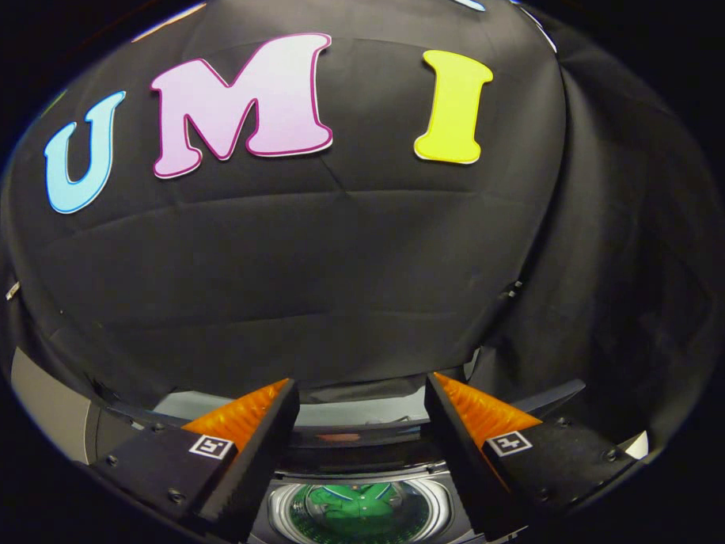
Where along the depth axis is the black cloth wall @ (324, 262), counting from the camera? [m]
0.534m
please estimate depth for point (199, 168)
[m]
0.379m
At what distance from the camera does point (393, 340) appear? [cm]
69.1cm
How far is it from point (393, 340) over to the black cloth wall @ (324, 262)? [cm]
33.1cm
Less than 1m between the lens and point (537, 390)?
Yes
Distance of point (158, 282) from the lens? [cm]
47.9cm
